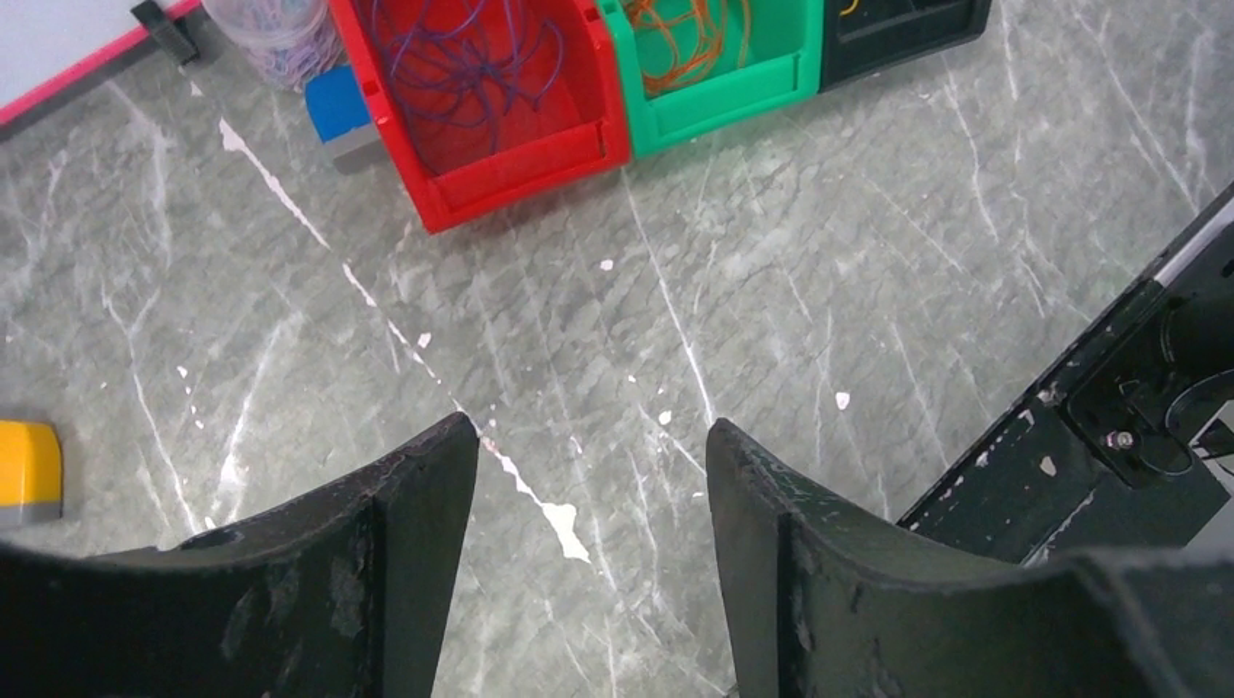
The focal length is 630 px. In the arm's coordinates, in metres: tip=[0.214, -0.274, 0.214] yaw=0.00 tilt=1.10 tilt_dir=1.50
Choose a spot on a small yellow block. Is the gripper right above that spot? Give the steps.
Small yellow block: pixel (32, 486)
Going straight down, the gripper lands at: (560, 459)
Offset right in the image ≈ -0.256 m
Offset up in the image ≈ -0.017 m
Image right, in the arm's axes = (cos(yaw), sin(yaw)) = (cos(0.00), sin(0.00)) = (1.000, 0.000)
Image up, in the arm's axes = (-sin(yaw), cos(yaw)) = (0.000, 1.000)
Move = offset right * image right + offset up * image up = -0.256 * (1.000, 0.000) + (-0.017) * (0.000, 1.000) = (-0.256, -0.017) m
New position = tip + move = (0.214, -0.274) + (-0.256, -0.017) = (-0.042, -0.291) m
Distance to move = sqrt((-0.256)^2 + (-0.017)^2) = 0.257 m
Lined up (within 0.02 m)? 0.257 >= 0.02, so no
